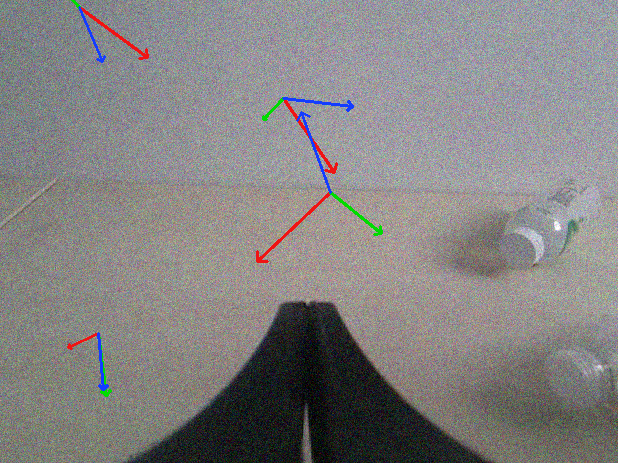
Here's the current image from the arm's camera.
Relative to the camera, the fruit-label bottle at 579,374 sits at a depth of 0.327 m.
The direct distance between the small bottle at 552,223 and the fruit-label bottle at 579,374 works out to 0.212 m.
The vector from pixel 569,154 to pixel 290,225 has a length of 0.407 m.
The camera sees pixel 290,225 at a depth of 0.606 m.
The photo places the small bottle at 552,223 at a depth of 0.501 m.
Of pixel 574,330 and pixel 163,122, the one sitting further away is pixel 163,122.
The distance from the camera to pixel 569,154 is 0.674 m.
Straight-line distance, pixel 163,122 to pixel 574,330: 0.549 m.
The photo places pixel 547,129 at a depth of 0.655 m.
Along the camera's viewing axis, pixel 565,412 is 0.356 m out.
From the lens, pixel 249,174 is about 0.702 m away.
